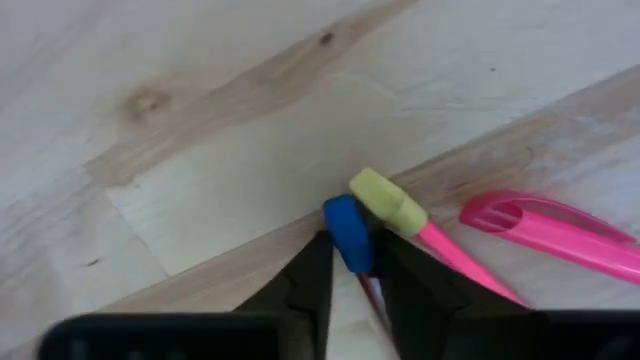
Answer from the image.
the point at (577, 136) distance to camera: 8.2cm.
the point at (272, 304) distance to camera: 6.0cm.
the point at (192, 26) distance to camera: 7.9cm.
the point at (331, 49) distance to camera: 7.8cm.
the point at (229, 36) distance to camera: 7.9cm.
